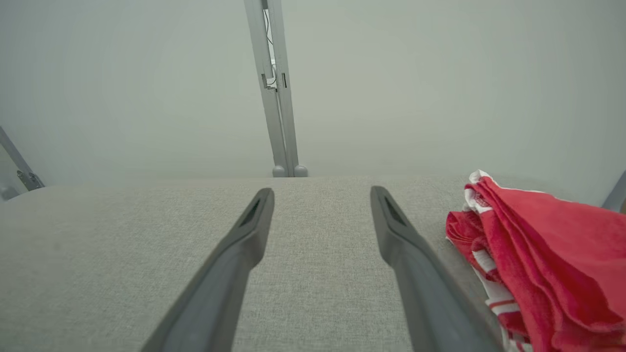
Between the spot at pixel (309, 296) and the spot at pixel (323, 335), how far is it in inches?

1.4 inches.

How much more distant than the spot at pixel (468, 42) is the spot at pixel (178, 169) in inches?

10.4 inches.

Is the spot at pixel (234, 262) located more distant from the camera compared to the spot at pixel (309, 296)?

Nope.

